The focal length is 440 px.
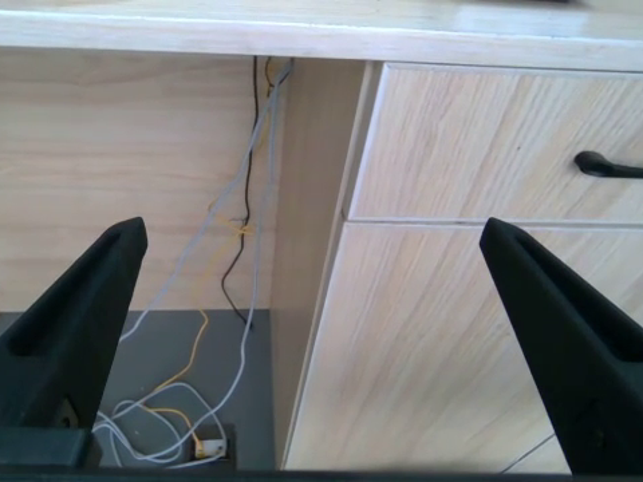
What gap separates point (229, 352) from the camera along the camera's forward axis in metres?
1.11

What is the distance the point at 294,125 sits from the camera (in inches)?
24.85

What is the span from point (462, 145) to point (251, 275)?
33.75 inches

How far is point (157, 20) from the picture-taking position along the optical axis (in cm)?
21.2

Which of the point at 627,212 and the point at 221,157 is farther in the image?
the point at 221,157

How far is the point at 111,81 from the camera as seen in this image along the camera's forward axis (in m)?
0.72

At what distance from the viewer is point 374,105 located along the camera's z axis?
0.27m

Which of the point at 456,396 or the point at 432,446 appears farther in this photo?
the point at 432,446

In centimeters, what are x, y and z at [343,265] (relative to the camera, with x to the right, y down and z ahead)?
(1.7, 2.3, 39.3)

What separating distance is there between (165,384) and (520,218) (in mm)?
931

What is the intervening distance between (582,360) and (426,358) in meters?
0.48

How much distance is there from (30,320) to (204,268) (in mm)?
1018

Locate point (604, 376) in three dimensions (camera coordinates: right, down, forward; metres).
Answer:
(0.052, 0.025, 0.085)

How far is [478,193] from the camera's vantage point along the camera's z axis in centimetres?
34.1

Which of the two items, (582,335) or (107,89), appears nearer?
(582,335)

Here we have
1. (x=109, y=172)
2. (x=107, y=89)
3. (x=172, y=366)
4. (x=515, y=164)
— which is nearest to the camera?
(x=515, y=164)

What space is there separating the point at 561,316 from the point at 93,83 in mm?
811

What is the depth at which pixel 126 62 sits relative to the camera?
27.84 inches

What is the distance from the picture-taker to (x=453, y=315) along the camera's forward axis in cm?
48.6

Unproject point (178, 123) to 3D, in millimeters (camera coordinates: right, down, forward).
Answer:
(-262, -211, 788)

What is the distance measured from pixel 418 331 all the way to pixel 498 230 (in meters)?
0.39

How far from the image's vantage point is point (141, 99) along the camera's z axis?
74.8 cm

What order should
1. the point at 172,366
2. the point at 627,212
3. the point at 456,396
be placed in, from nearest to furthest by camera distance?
the point at 627,212, the point at 456,396, the point at 172,366
